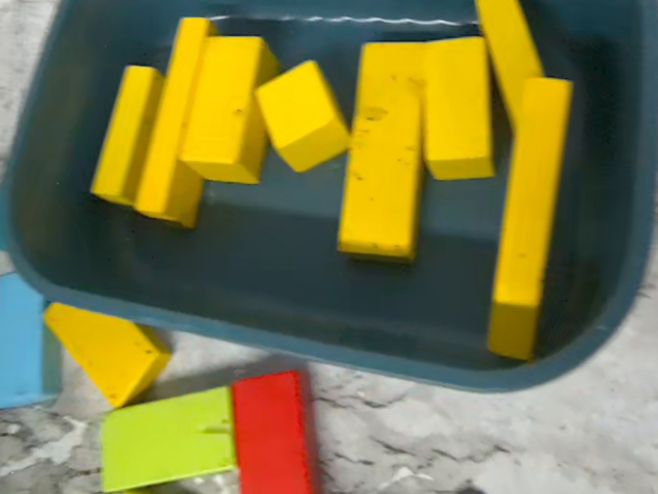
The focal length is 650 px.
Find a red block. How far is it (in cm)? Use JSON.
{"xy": [273, 397], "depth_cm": 25.8}
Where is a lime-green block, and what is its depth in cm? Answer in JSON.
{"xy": [171, 437], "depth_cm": 26.5}
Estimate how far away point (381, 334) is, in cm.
26.3
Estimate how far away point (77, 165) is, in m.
0.298
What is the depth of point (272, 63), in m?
0.303
